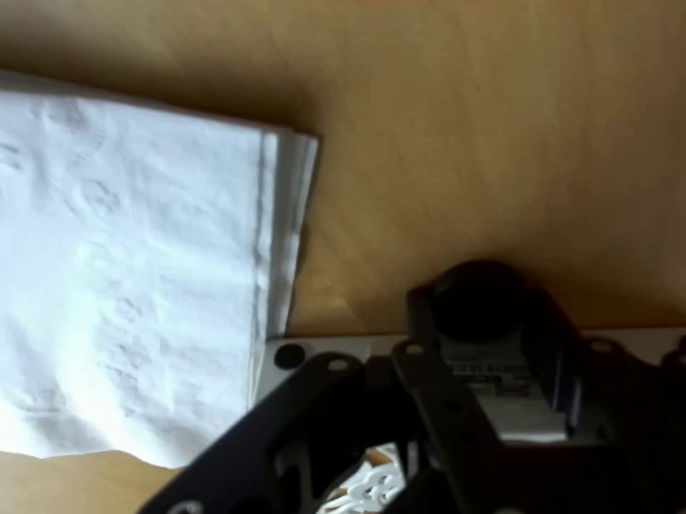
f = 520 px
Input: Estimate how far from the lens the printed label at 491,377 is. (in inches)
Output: The camera is 6.3 in from the printed label at 491,377.
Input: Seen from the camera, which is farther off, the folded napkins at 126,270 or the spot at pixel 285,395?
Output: The folded napkins at 126,270 is the farther one.
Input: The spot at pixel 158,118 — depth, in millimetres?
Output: It's about 123 mm away.
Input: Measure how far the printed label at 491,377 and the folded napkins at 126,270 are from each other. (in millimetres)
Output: It's about 113 mm.
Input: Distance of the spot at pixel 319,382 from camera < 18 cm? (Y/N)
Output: Y
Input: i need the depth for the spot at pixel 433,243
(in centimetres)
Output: The spot at pixel 433,243 sits about 14.8 cm away.
